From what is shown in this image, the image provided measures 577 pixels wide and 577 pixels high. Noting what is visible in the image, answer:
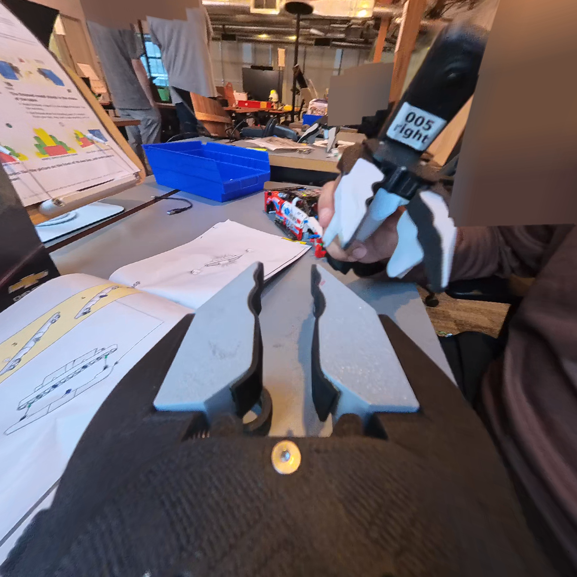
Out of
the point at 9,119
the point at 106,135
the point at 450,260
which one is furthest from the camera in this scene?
the point at 106,135

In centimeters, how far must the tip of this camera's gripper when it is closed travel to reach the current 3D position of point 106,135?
58.9

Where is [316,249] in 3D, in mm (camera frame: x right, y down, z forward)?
(49, -68, 424)

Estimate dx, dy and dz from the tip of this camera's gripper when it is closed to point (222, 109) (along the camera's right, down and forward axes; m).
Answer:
(-0.319, -0.846, 1.014)

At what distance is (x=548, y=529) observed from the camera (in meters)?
0.213

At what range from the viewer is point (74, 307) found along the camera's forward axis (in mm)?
242

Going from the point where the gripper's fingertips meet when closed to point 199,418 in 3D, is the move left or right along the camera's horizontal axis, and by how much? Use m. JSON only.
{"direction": "left", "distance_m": 0.023}

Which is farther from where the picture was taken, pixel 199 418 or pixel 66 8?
pixel 66 8

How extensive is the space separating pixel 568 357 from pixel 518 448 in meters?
0.103

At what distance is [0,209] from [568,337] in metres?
0.592

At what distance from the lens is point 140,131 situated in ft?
7.934

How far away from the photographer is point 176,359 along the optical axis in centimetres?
7.6

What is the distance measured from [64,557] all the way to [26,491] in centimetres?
18.0

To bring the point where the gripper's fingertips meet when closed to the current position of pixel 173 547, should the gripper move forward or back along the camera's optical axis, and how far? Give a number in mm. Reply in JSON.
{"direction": "back", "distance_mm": 113}

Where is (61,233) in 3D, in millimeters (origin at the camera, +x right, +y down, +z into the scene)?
(-409, -99, 436)

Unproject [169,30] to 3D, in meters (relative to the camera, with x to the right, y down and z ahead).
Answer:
(-0.907, -1.966, 1.847)

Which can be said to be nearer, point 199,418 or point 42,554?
point 42,554

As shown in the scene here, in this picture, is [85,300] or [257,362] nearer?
[257,362]

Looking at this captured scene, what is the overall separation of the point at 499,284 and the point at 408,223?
0.303 m

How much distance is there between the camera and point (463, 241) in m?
0.348

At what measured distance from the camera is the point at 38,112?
388 millimetres

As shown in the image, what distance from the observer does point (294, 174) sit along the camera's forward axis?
33.22 inches

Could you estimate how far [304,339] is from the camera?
0.276 meters

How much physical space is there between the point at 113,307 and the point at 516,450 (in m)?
0.432

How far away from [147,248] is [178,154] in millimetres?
337

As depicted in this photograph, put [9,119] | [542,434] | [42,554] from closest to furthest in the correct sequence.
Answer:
[42,554]
[542,434]
[9,119]

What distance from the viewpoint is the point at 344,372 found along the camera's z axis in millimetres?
72
